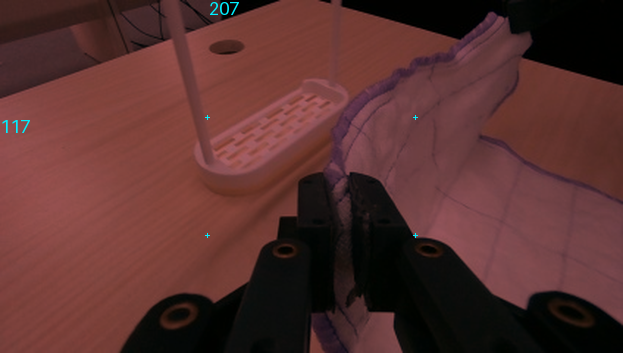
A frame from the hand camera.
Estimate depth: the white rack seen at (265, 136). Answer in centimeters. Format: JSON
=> {"value_cm": 29.1}
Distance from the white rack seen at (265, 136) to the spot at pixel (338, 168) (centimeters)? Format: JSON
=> {"value_cm": 18.2}
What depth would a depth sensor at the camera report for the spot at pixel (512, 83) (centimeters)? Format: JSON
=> {"value_cm": 23.3}
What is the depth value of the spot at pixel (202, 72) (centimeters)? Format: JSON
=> {"value_cm": 39.4}
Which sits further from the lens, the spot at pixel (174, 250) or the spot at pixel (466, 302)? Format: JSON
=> {"value": "spot at pixel (174, 250)"}
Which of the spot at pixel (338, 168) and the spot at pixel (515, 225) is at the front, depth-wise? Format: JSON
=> {"value": "spot at pixel (338, 168)"}
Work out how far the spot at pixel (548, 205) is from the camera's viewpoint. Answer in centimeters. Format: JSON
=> {"value_cm": 25.3}
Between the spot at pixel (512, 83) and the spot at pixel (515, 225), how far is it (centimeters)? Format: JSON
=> {"value_cm": 10.6}
